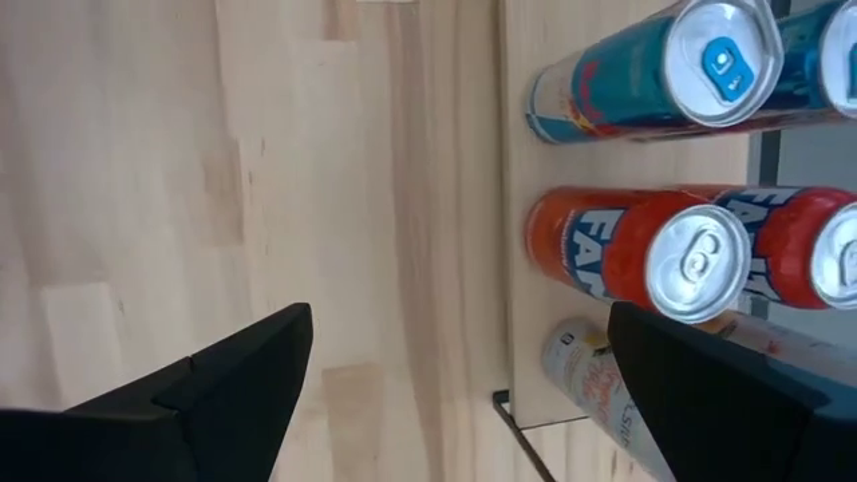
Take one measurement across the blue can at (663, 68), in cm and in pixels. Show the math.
Physical size: about 13.0 cm
Opposite edges: (532, 85), (783, 54)
Size in pixels = sqrt((783 - 532)^2 + (85 - 54)^2) = 253 px
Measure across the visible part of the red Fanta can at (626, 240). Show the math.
Physical size: about 12.5 cm
Opposite edges: (529, 214), (746, 274)
Size in pixels = sqrt((746 - 529)^2 + (274 - 214)^2) = 225 px
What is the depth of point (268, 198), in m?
0.313
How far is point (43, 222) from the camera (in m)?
0.287
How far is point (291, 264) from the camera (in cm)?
32.3
